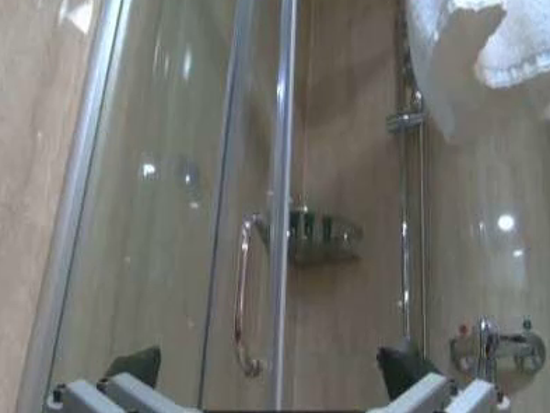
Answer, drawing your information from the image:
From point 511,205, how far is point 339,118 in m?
0.583

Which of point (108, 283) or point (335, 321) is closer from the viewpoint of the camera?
point (108, 283)

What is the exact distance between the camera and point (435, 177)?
4.313 feet

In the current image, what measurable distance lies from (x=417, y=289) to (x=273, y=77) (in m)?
0.784

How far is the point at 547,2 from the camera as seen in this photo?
1.605 ft

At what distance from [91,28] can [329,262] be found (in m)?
0.849

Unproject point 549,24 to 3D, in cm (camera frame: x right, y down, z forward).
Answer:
(28.0, -14.0, 48.3)

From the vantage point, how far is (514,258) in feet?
3.762

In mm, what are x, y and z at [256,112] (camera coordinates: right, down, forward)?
(-27, -99, 643)

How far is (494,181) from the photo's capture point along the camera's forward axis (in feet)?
4.027

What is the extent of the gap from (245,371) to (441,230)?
0.896 metres

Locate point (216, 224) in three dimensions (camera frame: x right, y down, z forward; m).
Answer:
(-0.080, 0.018, 0.605)

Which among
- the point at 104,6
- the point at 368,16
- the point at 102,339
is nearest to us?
the point at 102,339

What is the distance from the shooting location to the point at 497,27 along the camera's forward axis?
0.473 meters

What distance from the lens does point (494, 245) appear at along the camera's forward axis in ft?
3.871

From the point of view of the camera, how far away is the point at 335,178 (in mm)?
1509

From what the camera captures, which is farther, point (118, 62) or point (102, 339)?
point (118, 62)

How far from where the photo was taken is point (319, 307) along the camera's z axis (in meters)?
1.415

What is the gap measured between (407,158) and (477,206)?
0.230 metres

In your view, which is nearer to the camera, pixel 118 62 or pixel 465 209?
pixel 118 62

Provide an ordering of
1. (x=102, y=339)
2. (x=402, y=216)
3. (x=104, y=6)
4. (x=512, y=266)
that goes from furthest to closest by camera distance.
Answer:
(x=402, y=216)
(x=512, y=266)
(x=104, y=6)
(x=102, y=339)

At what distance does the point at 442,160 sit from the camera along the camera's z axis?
1.316 meters

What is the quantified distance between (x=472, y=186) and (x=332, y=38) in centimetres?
68.4
